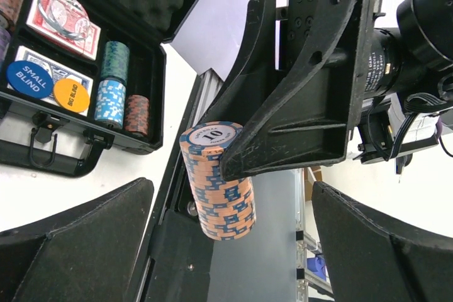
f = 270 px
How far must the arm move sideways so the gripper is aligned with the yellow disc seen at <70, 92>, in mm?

226 to the left

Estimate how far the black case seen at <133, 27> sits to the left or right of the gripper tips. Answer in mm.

184 to the left

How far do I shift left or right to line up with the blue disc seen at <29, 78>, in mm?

254 to the left

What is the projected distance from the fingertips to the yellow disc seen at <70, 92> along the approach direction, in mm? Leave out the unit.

210

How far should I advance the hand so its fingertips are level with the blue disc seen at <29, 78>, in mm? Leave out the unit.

194

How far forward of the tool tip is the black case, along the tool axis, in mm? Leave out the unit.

380

